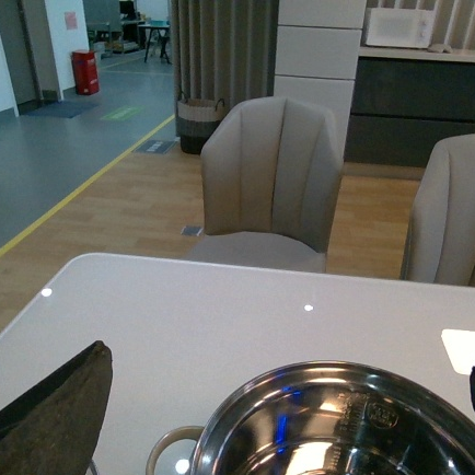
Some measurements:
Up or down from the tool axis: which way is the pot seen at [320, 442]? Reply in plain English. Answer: To aim directly at the pot seen at [320, 442], the end effector must shift, in its own frame, down.
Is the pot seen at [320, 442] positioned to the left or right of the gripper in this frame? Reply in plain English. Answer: For alignment with the pot seen at [320, 442], the direction of travel is right.
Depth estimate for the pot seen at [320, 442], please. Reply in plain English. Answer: From the lens, the pot seen at [320, 442] is about 0.411 m away.
